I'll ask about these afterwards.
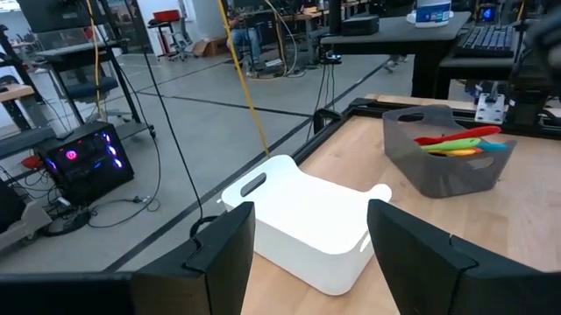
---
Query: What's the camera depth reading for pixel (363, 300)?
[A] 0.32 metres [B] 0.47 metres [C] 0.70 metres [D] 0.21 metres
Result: A
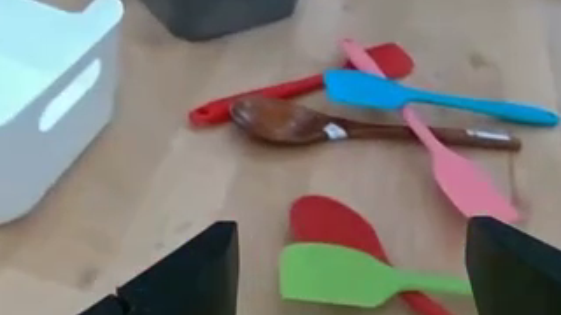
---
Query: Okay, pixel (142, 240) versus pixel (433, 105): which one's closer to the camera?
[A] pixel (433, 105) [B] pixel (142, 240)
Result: B
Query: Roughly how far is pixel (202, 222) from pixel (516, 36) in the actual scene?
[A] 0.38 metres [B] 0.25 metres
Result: A
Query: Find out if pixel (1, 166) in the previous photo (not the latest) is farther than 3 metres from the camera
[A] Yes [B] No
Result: B
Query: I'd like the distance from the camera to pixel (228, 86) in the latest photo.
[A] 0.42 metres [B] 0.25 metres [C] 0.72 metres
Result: A
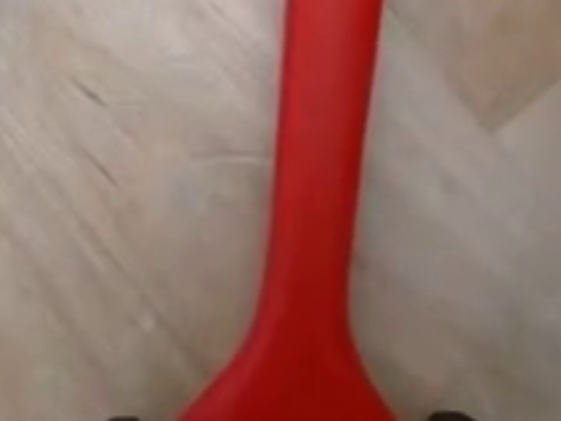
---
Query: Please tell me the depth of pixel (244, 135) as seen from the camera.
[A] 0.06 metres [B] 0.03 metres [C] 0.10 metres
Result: C
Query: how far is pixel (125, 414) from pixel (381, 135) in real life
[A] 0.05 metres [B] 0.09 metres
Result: A
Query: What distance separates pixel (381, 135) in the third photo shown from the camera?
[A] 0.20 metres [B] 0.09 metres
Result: B
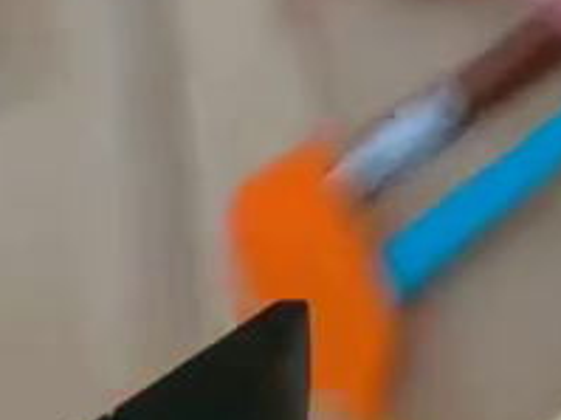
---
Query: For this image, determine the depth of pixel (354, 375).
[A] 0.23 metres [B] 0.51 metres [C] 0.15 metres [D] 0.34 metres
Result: A
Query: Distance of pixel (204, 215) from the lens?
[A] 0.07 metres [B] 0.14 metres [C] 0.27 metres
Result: C
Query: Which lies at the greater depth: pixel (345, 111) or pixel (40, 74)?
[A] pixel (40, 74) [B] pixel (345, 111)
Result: A
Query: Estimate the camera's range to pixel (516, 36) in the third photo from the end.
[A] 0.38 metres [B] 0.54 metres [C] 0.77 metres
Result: B
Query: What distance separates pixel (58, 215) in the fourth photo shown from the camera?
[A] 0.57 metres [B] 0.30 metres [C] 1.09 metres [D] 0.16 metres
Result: B
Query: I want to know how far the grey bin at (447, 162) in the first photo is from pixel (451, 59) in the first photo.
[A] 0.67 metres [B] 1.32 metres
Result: A
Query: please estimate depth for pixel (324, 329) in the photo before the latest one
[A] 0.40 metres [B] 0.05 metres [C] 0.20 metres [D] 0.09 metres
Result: D
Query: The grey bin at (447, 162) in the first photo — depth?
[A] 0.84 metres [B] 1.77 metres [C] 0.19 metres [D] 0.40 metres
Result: D
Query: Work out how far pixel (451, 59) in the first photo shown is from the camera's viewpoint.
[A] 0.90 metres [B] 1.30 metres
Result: A
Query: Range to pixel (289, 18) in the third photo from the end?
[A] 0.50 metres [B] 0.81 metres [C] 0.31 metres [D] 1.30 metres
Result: A
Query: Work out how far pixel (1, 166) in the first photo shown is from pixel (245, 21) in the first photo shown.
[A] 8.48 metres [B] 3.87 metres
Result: B
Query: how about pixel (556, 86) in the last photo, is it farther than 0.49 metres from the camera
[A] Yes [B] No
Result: B
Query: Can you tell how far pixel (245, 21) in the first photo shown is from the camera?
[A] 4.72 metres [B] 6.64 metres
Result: A
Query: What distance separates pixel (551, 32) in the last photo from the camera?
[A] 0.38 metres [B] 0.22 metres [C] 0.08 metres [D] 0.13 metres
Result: B
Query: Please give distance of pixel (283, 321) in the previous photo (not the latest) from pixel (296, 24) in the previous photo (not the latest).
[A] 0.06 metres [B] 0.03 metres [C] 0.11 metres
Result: B
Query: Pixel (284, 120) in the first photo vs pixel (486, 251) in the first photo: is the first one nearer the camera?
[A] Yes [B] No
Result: B
